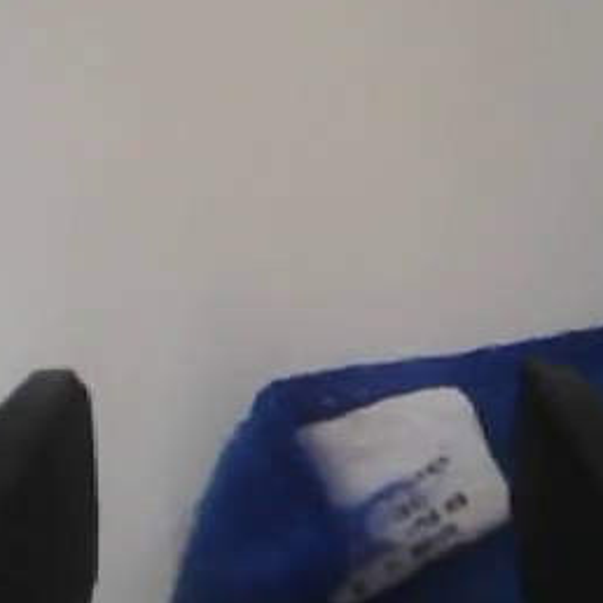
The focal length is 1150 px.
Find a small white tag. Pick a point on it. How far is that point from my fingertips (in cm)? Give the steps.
Where the fingertips would meet: pixel (300, 451), depth ~ 12.0 cm
Small white tag: pixel (407, 463), depth ~ 15.7 cm
Forward = object depth - fingertip depth = 15.7 - 12.0 = 3.7 cm
Right of the fingertips ~ 1.5 cm
Down from the fingertips ~ 1.2 cm
Distance = sqrt(forward**2 + right**2 + down**2) = sqrt(3.7**2 + 1.5**2 + 1.2**2) = 4.2 cm
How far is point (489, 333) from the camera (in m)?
0.170
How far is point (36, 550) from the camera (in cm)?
9.6
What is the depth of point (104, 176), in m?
0.189
